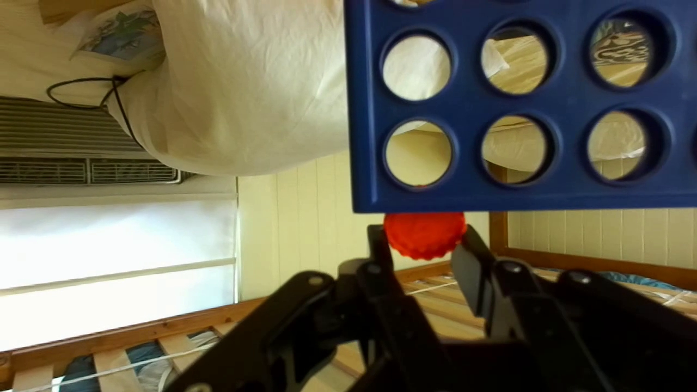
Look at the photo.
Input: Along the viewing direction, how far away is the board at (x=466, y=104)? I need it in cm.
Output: 14.3
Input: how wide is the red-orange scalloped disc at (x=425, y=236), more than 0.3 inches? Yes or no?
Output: Yes
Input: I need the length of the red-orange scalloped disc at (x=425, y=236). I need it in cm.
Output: 3.0
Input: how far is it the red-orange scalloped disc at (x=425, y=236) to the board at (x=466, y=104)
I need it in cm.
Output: 5.2
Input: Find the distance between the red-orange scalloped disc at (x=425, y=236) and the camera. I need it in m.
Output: 0.155
